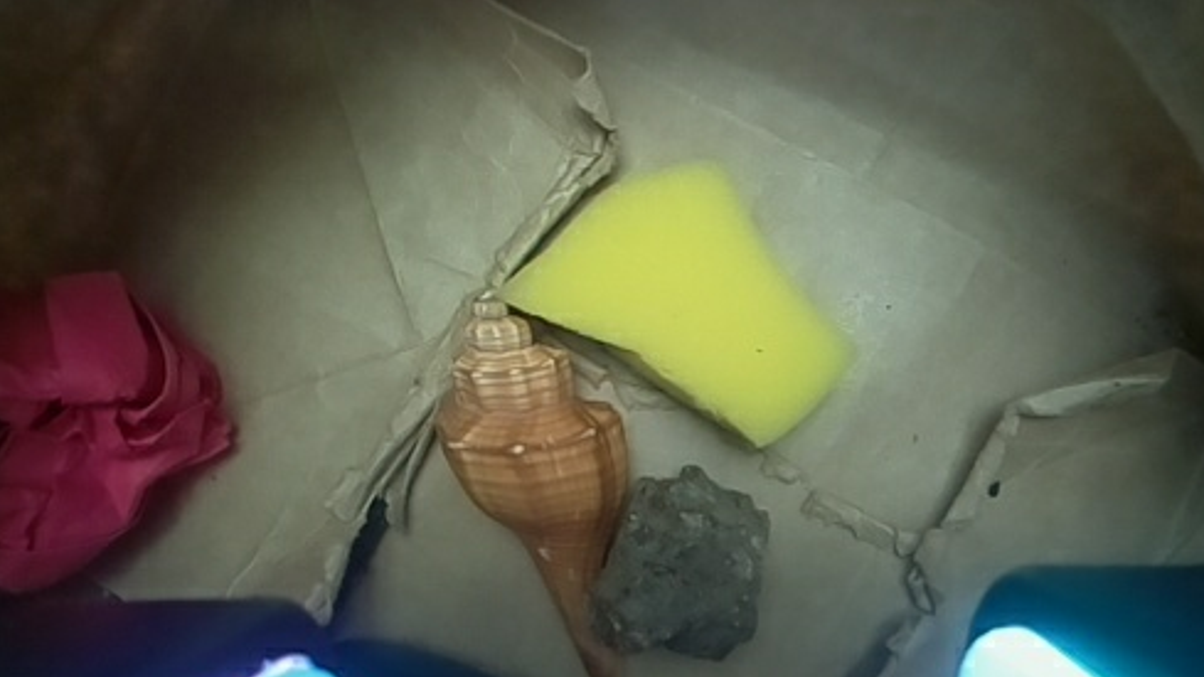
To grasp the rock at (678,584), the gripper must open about 1.1 in.
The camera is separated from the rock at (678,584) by 5.8 in.
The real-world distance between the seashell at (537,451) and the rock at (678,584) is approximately 1.4 in.
